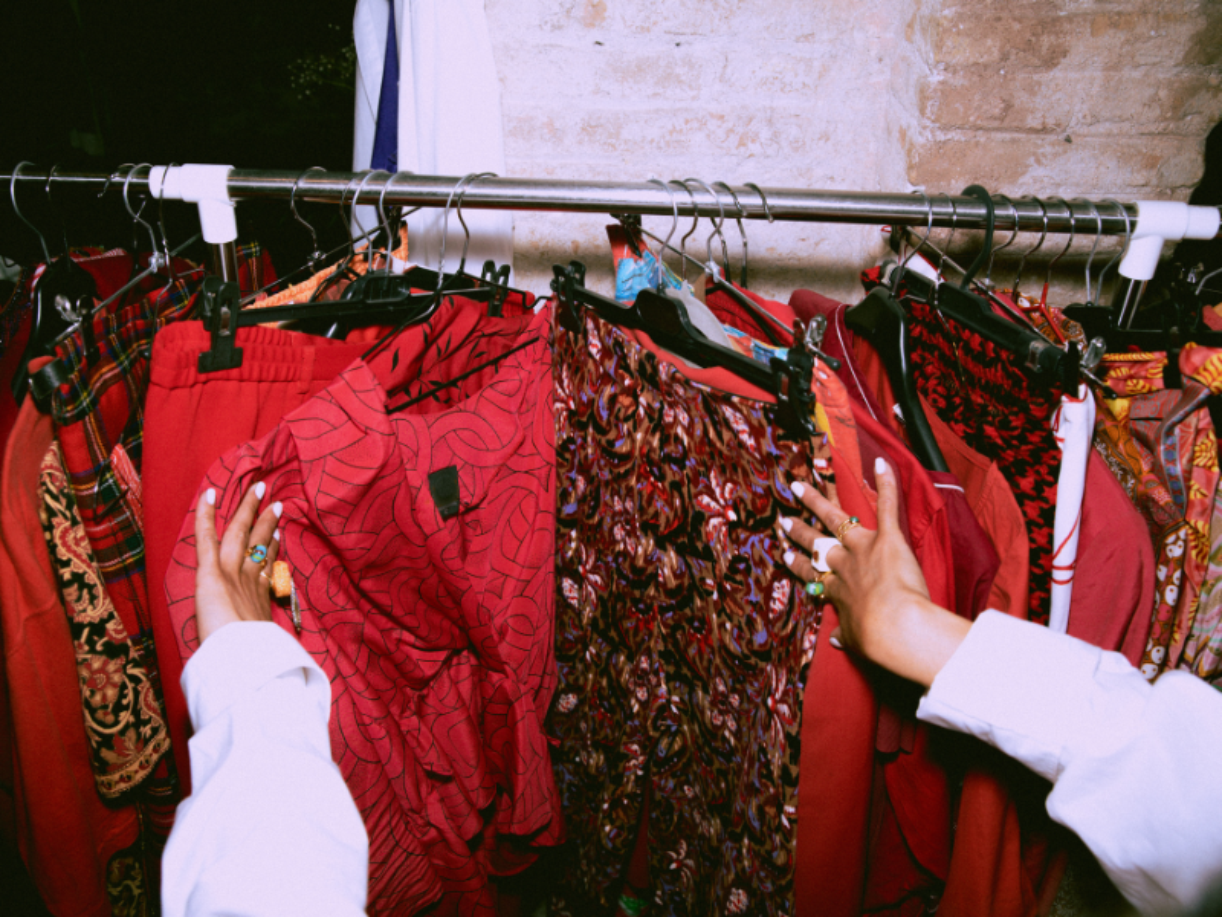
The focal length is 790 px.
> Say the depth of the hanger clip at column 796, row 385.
The distance from the camera to the hanger clip at column 796, row 385 is 21 in.
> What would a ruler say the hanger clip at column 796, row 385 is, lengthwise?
The physical length of the hanger clip at column 796, row 385 comes to roughly 3 in.
